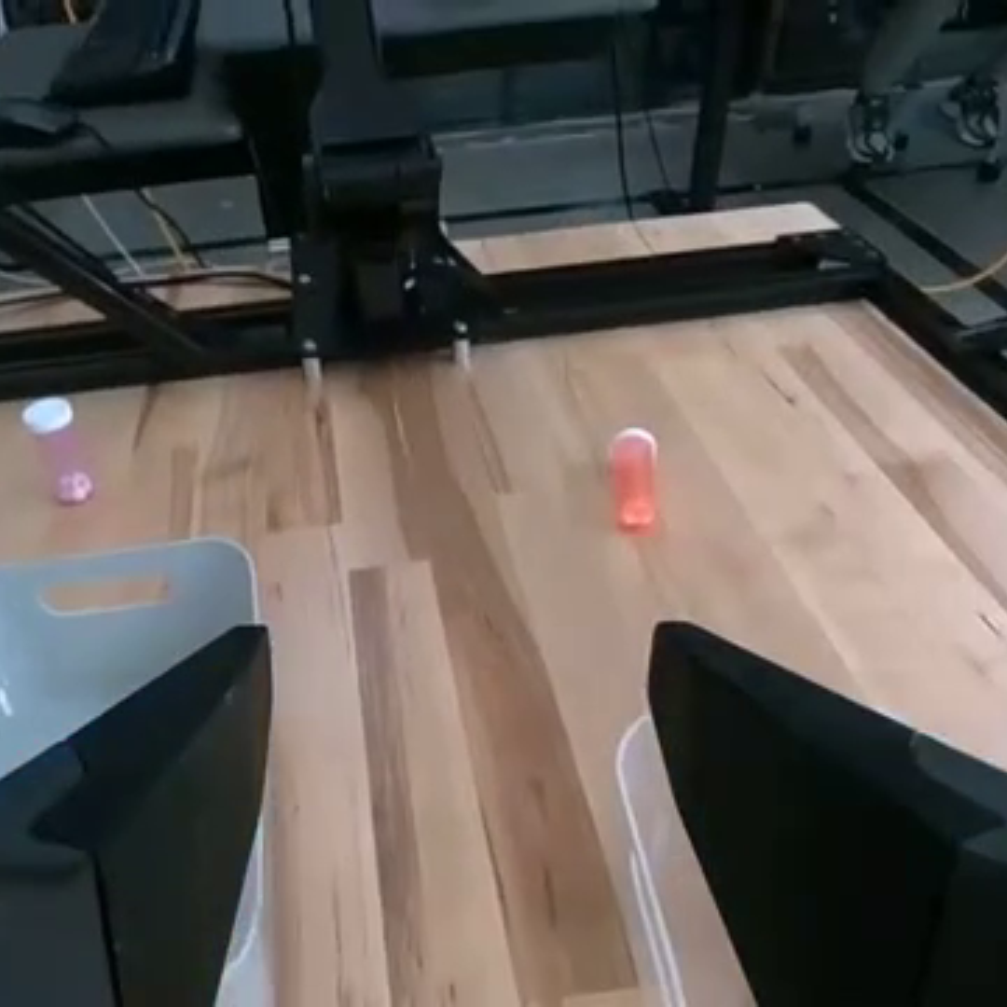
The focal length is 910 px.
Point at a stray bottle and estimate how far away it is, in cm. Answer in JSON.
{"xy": [48, 415], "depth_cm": 51.5}
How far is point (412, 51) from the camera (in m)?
0.90
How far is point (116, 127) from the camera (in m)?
0.94
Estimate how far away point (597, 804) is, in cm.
36.7
